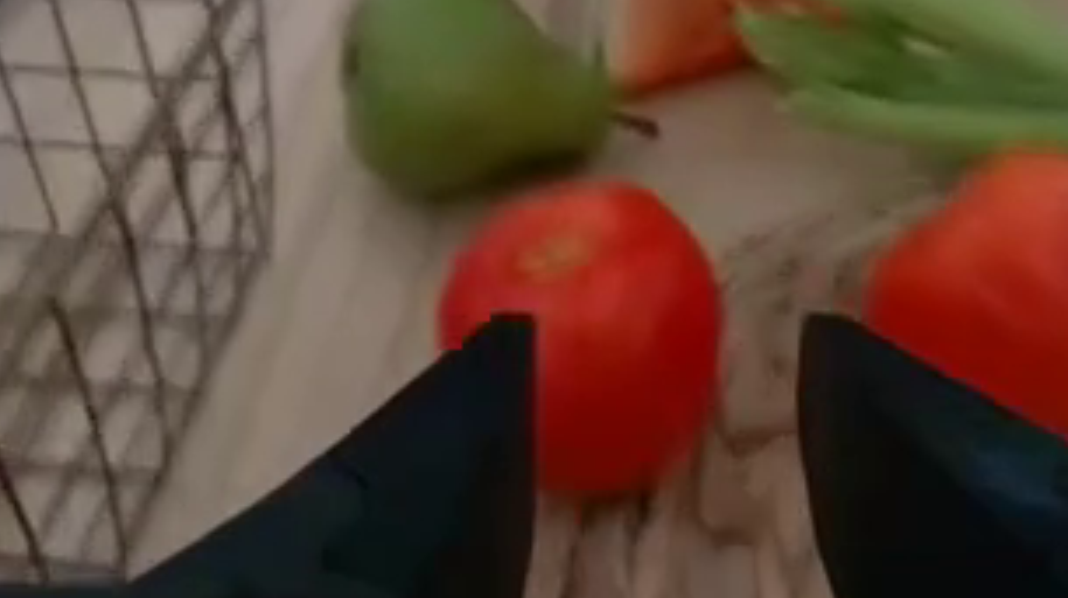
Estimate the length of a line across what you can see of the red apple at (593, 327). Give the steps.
Real span ≈ 7.7 cm
Opposite edges: (507, 205), (685, 456)
Span in the image = √((685 − 507)² + (456 − 205)²) = 308 px
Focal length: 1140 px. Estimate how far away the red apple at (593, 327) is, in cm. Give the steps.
Distance = focal length × real span / span in the image = 1140 × 7.7 / 308 = 28.5 cm
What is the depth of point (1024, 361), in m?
0.262
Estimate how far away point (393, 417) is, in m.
0.081
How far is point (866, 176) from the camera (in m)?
0.394
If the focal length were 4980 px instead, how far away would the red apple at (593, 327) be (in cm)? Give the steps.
Distance = focal length × real span / span in the image = 4980 × 7.7 / 308 = 124.5 cm
